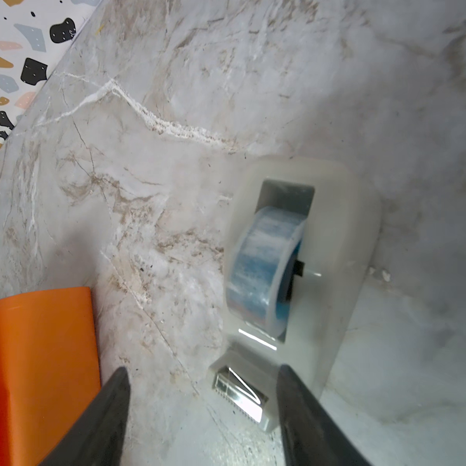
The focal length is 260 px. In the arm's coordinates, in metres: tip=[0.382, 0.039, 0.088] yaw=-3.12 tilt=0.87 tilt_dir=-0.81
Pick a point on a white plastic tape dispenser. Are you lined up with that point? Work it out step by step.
White plastic tape dispenser: at (303, 230)
Spot straight below the gripper: (260, 352)
Gap right in the image ≈ 0.030 m
Gap up in the image ≈ 0.051 m
Image right, in the arm's axes = (cos(yaw), sin(yaw)) = (cos(-3.12), sin(-3.12)) = (-1.000, -0.022)
Image up, in the arm's axes = (-sin(yaw), cos(yaw)) = (0.022, -1.000)
Move = gap right · image right + gap up · image up = 0.030 · (-1.000, -0.022) + 0.051 · (0.022, -1.000) = (-0.029, -0.052) m
Target = tip + move = (0.382, 0.039) + (-0.029, -0.052) = (0.353, -0.013) m
Length of the move = √((-0.029)² + (-0.052)²) = 0.060 m
Lined up (within 0.02 m)? 0.060 ≥ 0.02, so no
